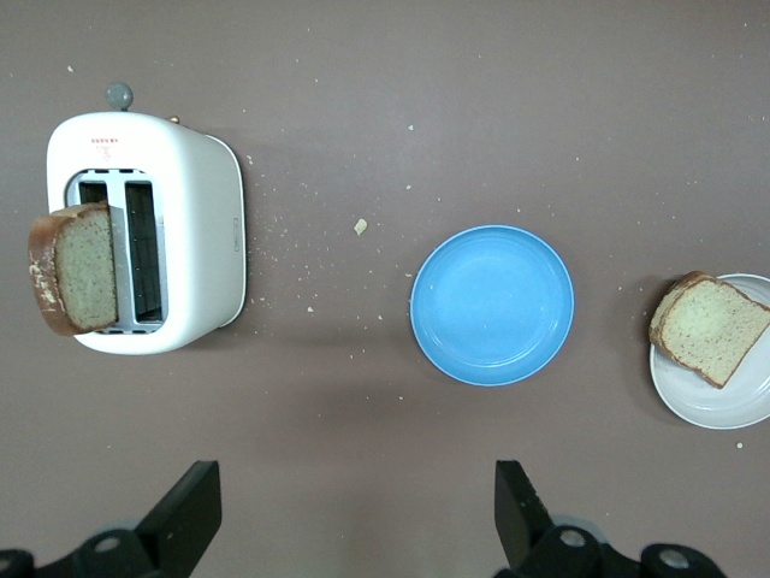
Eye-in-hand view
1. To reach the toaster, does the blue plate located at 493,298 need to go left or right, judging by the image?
Left.
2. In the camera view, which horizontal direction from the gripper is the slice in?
Left.
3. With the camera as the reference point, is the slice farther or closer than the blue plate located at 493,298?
Closer.
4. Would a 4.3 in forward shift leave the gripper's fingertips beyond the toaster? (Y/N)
N.
